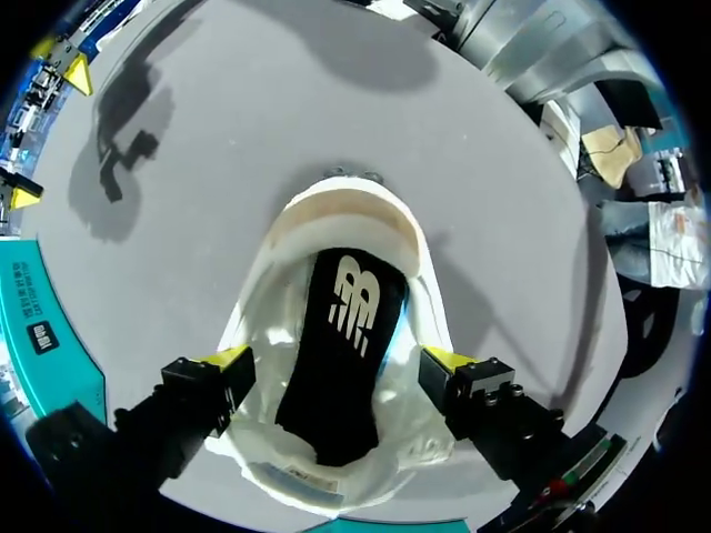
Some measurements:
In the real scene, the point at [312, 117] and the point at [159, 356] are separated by 27.4 centimetres, point to point.
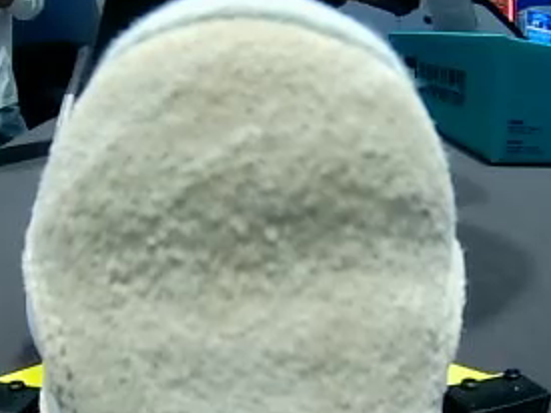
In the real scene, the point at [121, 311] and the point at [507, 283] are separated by 22.2 centimetres, point to point.
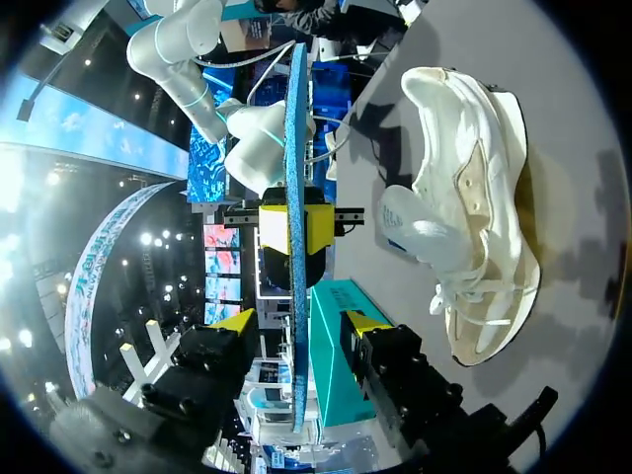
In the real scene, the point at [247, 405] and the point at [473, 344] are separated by 646.9 centimetres, point to point.
